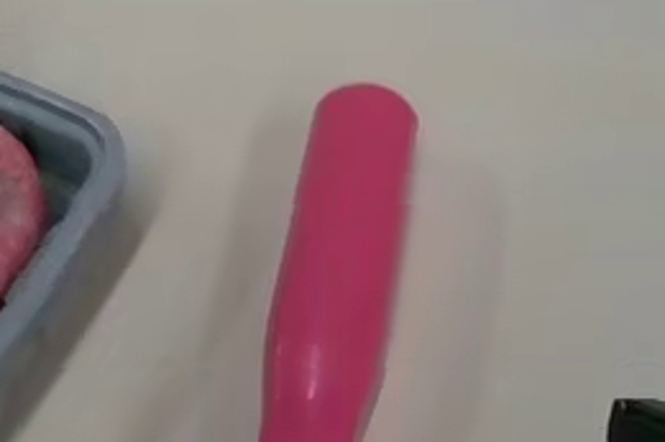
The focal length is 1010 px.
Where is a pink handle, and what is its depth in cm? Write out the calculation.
Position in the image: (341, 264)
Edge pixels: (275, 300), (388, 320)
Apparent size = √((388 - 275)² + (320 - 300)²) = 115 px
True size ≈ 2.0 cm
Depth = focal length × true size / apparent size = 1010 × 2.0 / 115 = 17.6 cm
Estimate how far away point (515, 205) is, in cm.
19.2
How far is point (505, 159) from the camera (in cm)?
19.8
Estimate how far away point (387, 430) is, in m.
0.170
